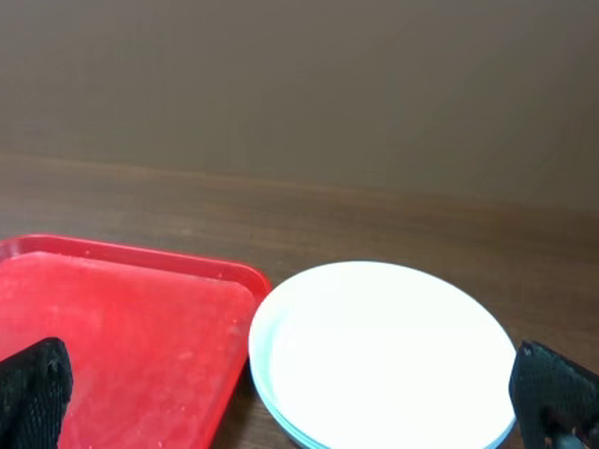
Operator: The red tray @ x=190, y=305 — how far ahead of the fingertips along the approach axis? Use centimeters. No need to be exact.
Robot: 25
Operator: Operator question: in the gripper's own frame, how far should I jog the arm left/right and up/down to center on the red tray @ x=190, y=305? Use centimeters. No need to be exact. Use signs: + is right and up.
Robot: (-9, -18)
